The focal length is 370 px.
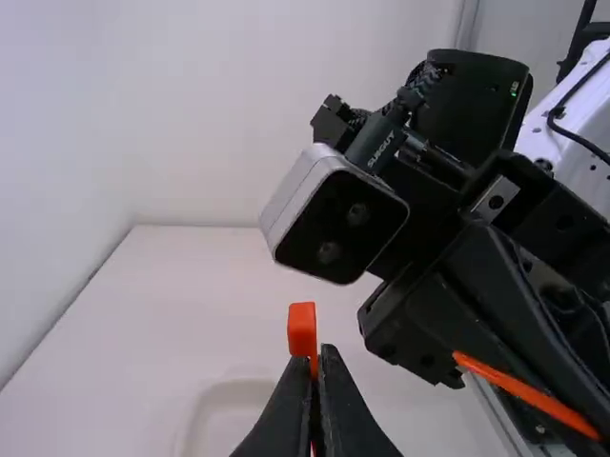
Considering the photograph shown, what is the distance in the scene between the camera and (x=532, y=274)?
135 millimetres

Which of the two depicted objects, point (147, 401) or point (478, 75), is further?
point (147, 401)

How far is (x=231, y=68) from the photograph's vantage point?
2.769 feet

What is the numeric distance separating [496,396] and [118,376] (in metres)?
0.538

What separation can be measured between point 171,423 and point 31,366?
24.6 centimetres

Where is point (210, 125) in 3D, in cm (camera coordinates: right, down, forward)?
(-24.8, -25.8, 89.4)

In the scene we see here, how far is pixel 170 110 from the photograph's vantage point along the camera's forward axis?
2.862 feet

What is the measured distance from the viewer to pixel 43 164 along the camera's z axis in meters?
0.614

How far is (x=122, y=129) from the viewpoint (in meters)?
0.880

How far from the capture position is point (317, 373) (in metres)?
0.079

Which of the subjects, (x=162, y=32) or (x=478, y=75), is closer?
(x=478, y=75)

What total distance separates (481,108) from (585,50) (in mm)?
236

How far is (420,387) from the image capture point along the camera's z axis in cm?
54.9

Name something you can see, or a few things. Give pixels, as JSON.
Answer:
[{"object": "cable tie", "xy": [302, 328]}]

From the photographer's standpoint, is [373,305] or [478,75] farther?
[478,75]

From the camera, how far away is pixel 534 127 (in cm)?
30.3

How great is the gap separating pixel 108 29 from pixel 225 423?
81.9cm

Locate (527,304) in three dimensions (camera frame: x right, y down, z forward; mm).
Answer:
(63, 21, 109)
